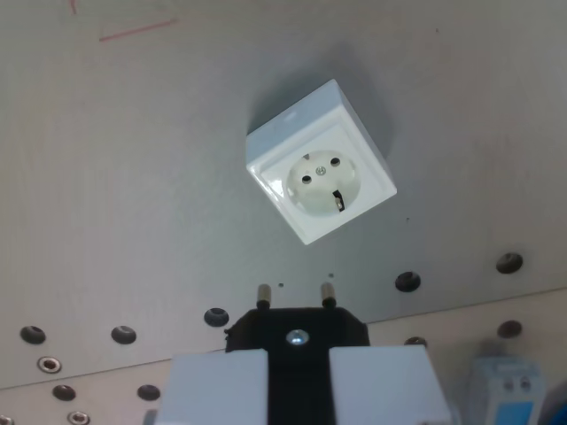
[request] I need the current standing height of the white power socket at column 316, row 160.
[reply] about 0.053 meters
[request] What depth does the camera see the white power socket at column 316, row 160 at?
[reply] about 0.292 meters
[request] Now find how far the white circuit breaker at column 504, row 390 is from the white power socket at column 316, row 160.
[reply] about 0.221 meters
